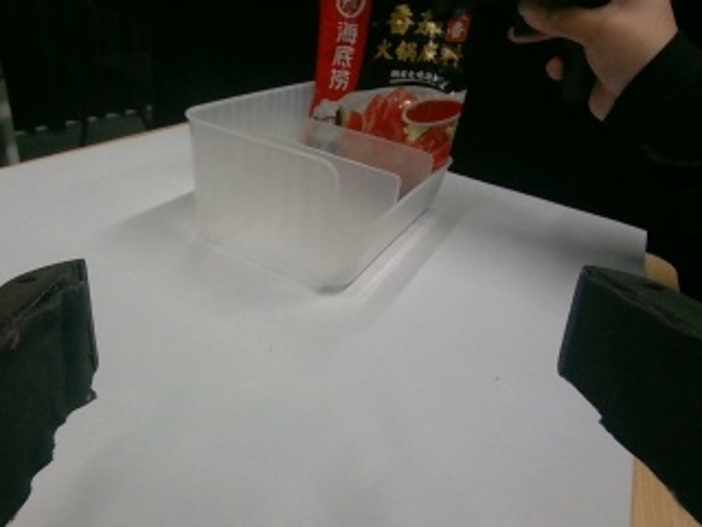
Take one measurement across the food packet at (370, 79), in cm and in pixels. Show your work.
Physical size ≈ 13.1 cm
Edges: (317, 75), (464, 88)
Size in the image = √((464 − 317)² + (88 − 75)²) = 148 px
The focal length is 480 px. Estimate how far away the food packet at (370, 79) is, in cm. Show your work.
Distance = focal length × physical size / size in the image = 480 × 13.1 / 148 = 42.5 cm
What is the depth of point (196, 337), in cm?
27.2
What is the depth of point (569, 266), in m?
0.40
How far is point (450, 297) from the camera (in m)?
0.34
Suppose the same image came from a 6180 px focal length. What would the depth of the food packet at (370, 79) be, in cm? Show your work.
Distance = focal length × physical size / size in the image = 6180 × 13.1 / 148 = 547.0 cm
